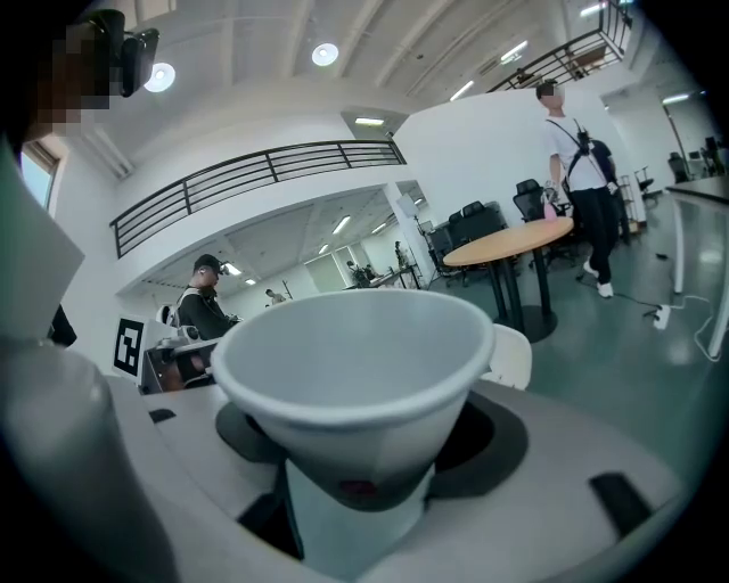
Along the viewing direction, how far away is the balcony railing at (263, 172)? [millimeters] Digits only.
2378
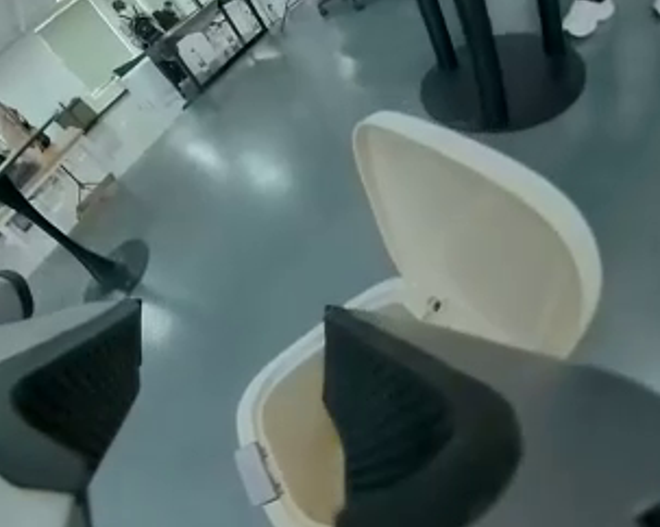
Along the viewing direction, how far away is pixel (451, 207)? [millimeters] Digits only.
193
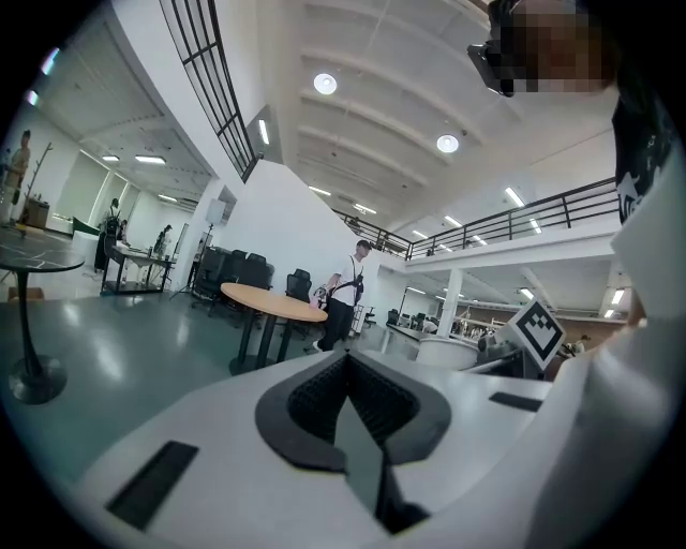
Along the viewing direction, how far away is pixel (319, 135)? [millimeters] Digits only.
4665
